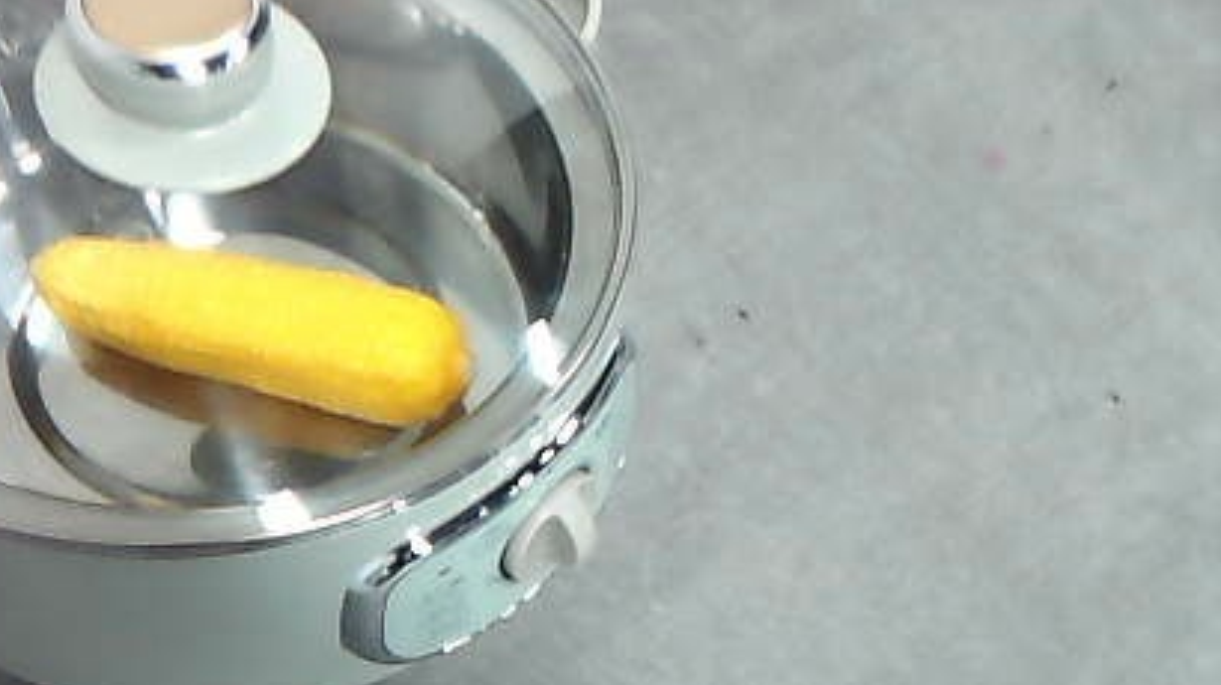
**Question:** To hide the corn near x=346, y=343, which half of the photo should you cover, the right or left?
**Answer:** left

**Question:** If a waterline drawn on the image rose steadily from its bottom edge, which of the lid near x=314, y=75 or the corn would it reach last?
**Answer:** the lid

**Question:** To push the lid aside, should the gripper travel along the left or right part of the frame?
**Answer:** left

